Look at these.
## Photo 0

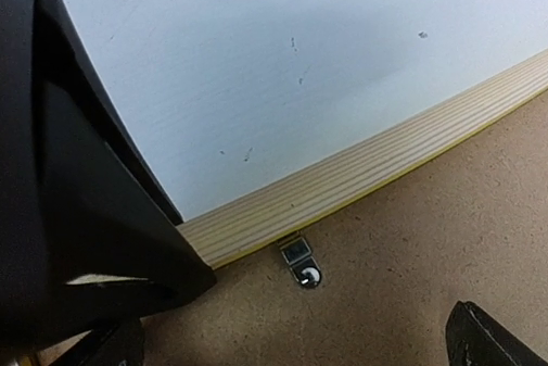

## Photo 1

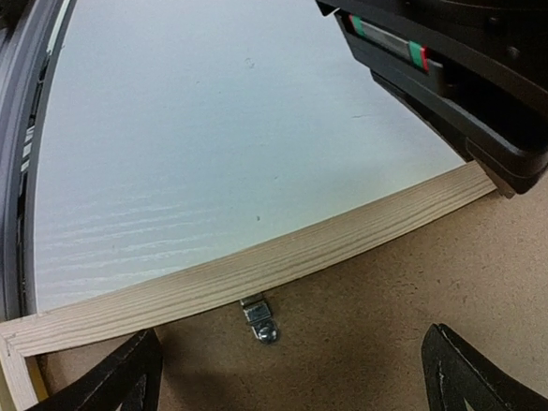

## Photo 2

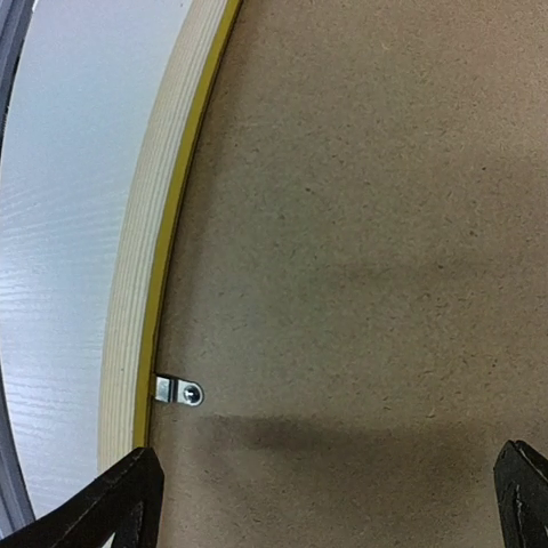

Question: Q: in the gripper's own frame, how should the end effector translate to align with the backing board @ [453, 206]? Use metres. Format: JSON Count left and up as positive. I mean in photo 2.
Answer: {"left_m": -0.039, "up_m": 0.056}

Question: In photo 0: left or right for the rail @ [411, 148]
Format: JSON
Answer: {"result": "right"}

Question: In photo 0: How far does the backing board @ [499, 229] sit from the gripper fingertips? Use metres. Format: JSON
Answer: {"result_m": 0.085}

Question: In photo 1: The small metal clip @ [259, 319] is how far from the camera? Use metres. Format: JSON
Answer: {"result_m": 0.110}

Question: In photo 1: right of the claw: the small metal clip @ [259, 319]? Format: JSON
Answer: {"result": false}

